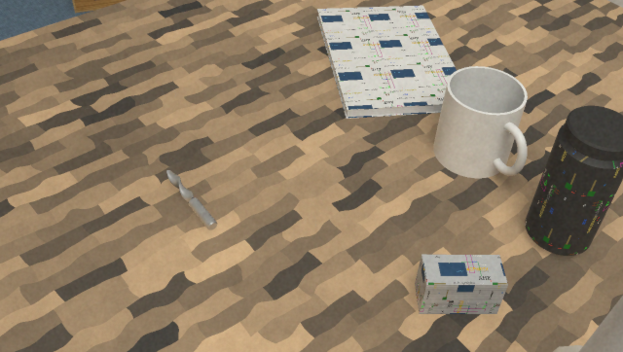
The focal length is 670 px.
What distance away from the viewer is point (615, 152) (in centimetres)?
56.8

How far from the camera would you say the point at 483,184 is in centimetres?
74.0

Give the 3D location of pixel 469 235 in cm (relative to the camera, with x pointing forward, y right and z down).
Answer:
(68.5, 16.3, 6.2)

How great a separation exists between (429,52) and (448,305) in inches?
16.26

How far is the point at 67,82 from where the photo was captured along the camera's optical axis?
33.19 inches

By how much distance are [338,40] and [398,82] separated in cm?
11.8

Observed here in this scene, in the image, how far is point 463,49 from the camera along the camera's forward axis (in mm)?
935

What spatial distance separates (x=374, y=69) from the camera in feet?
2.84

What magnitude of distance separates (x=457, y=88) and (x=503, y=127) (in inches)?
3.28

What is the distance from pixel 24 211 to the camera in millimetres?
689

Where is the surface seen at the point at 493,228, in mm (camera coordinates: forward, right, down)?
(694, 190, 54)

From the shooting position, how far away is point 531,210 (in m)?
0.67

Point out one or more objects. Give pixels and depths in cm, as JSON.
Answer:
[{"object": "jar", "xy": [580, 179], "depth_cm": 59.4}, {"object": "book", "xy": [385, 60], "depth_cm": 88.1}, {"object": "mug", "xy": [480, 132], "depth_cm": 70.1}]

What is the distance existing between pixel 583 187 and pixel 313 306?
0.882 feet

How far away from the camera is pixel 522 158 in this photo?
686 mm

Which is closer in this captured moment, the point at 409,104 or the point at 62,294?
the point at 62,294
